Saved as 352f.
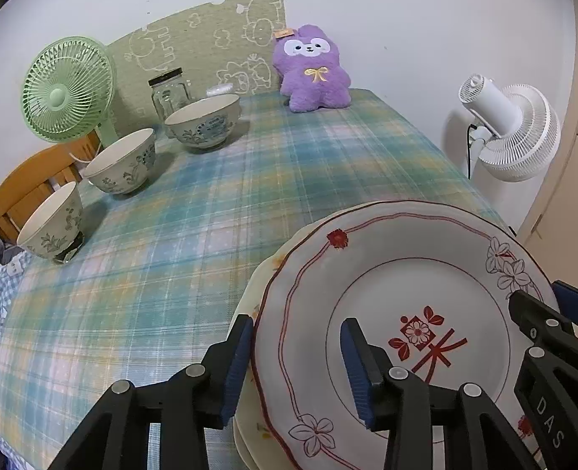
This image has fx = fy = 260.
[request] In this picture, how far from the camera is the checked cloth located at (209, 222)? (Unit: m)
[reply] Around 0.257 m.
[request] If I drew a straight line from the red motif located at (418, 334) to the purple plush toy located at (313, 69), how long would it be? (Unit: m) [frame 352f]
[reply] Around 0.462 m.
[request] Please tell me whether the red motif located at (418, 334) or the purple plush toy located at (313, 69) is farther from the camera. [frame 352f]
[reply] The purple plush toy.
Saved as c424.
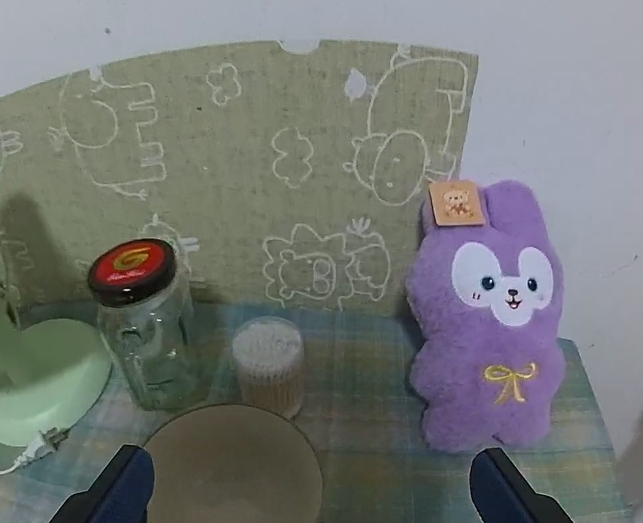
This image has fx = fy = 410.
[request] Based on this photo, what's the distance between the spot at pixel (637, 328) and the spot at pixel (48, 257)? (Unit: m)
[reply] Around 0.735 m.
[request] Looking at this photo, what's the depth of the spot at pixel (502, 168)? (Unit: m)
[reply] Around 0.333 m.
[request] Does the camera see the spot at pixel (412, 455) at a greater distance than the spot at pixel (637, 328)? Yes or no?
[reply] No.
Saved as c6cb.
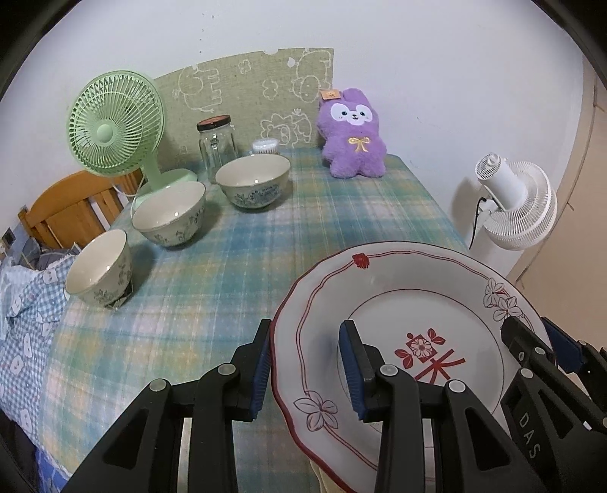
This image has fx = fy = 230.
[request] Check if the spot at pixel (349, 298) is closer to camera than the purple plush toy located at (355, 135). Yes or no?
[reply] Yes.
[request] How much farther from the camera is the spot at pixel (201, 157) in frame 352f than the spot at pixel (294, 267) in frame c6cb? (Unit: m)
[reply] 0.079 m.
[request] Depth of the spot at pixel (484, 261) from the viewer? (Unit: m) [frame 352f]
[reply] Around 0.130 m.
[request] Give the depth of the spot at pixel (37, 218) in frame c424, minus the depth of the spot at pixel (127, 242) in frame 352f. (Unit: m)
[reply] 0.128 m.
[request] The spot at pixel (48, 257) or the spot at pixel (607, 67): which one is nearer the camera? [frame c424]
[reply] The spot at pixel (607, 67).
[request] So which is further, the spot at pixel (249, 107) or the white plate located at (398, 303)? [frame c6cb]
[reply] The spot at pixel (249, 107).
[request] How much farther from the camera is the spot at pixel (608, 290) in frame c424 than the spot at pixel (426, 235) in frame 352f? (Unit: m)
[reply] 0.236 m.
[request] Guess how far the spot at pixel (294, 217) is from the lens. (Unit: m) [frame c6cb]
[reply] Around 0.363 m.
